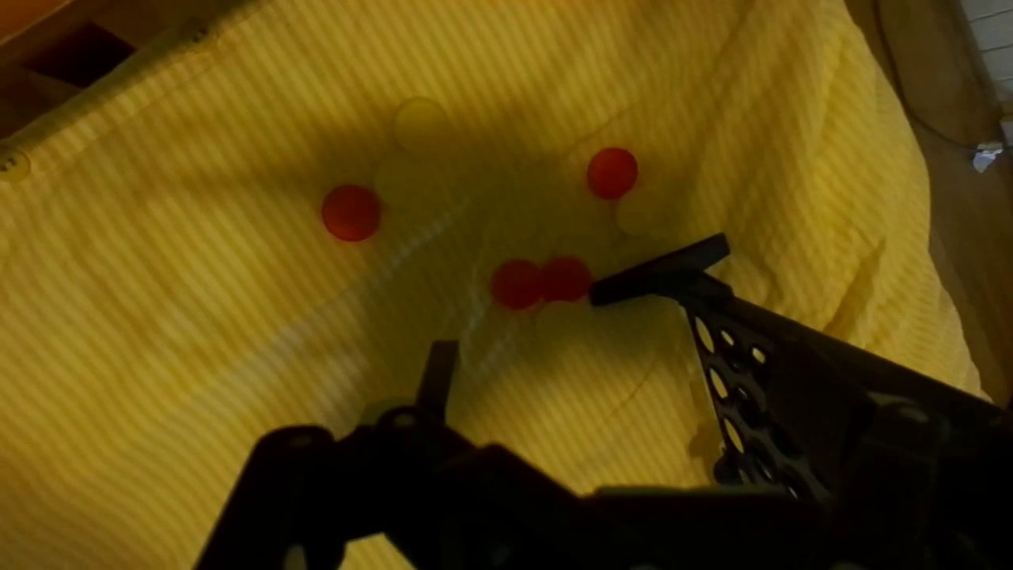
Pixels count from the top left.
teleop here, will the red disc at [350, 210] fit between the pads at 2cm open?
No.

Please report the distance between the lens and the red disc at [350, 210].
The camera is separated from the red disc at [350, 210] by 332mm.

